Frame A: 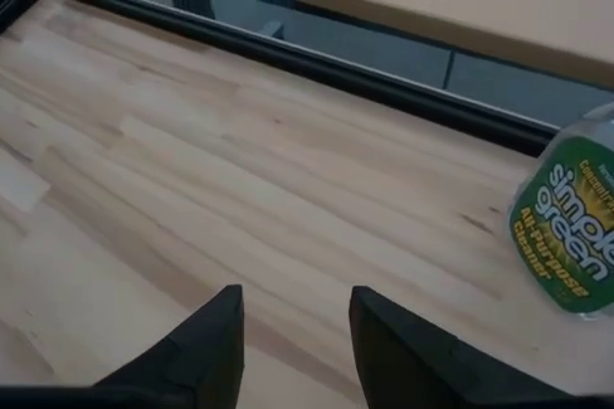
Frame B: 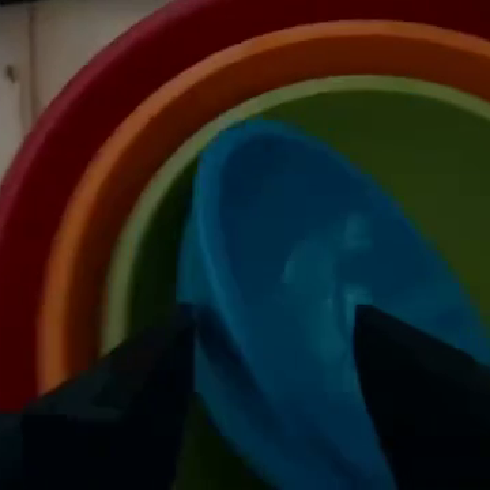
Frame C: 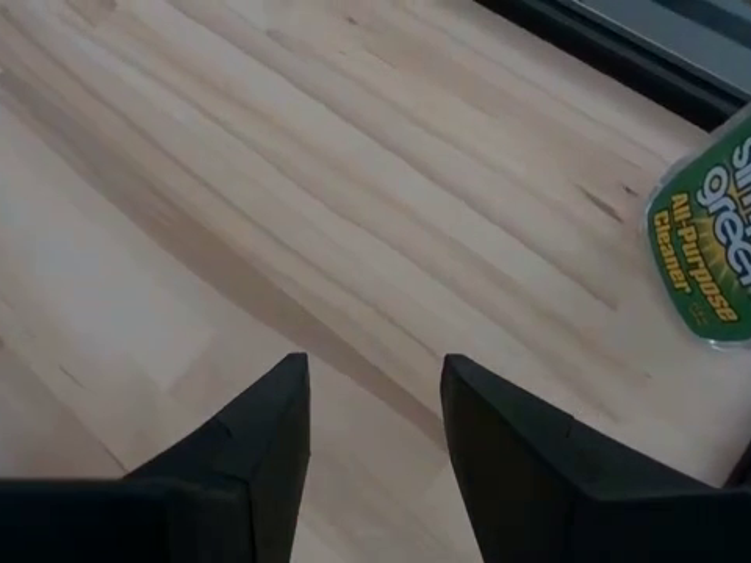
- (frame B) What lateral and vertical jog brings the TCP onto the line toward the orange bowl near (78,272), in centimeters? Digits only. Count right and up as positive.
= [-6, 0]
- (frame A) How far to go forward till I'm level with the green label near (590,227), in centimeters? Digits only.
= 13
